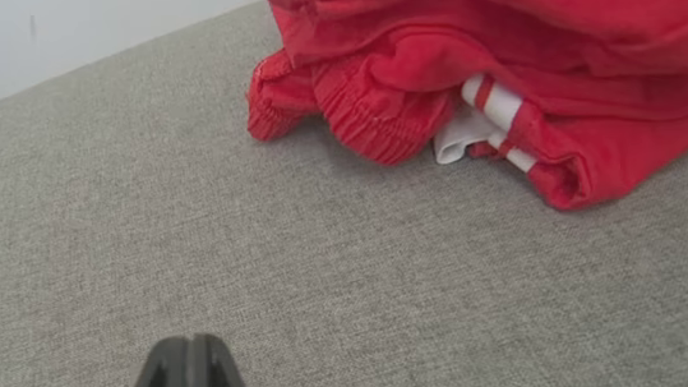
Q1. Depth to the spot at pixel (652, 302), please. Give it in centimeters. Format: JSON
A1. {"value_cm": 17.2}

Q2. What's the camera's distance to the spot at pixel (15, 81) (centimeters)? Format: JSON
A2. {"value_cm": 54.2}

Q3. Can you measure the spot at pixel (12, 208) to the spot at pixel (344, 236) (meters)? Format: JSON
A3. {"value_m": 0.147}

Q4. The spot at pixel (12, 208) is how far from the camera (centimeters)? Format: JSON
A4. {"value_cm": 24.6}

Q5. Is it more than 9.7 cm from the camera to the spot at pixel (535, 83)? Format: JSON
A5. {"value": true}

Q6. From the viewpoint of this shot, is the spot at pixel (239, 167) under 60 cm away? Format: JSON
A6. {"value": true}

